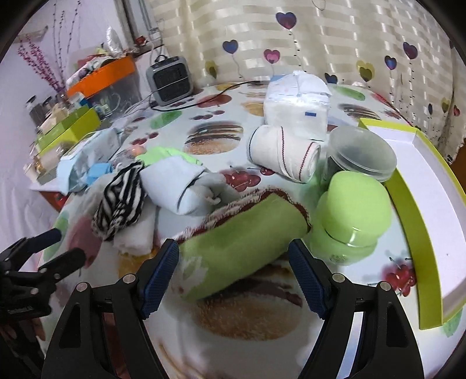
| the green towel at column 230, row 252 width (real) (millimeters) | 40 |
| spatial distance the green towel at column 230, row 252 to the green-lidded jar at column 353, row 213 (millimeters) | 79 |
